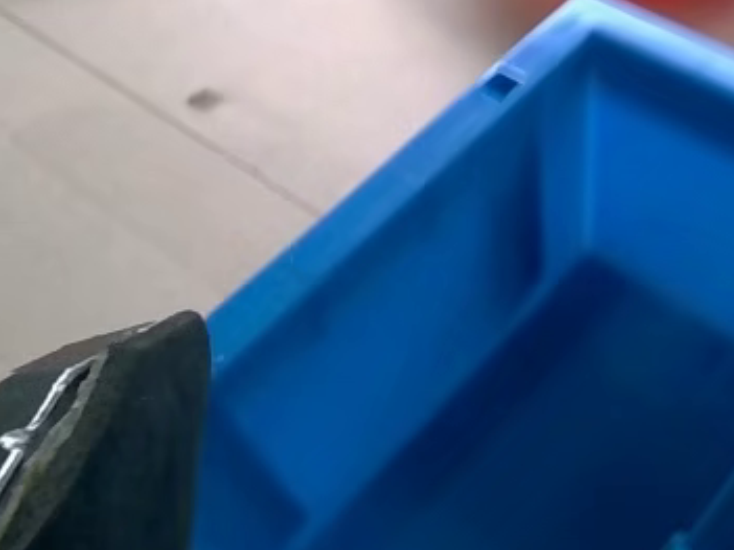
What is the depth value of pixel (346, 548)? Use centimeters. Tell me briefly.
The depth of pixel (346, 548) is 20.6 cm.

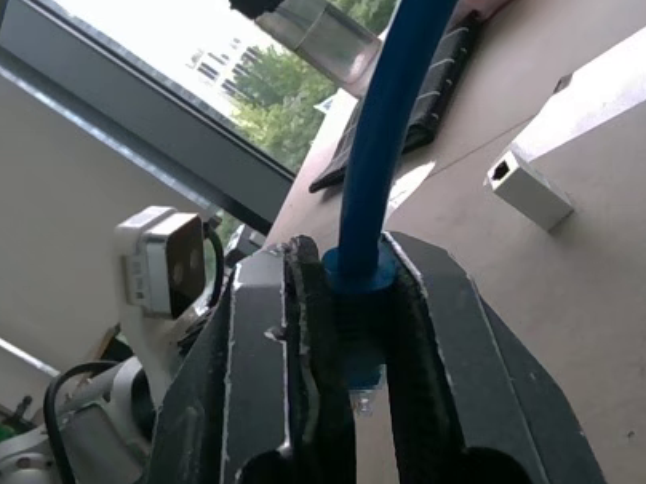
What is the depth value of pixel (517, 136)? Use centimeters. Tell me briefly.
The depth of pixel (517, 136) is 37.8 cm.

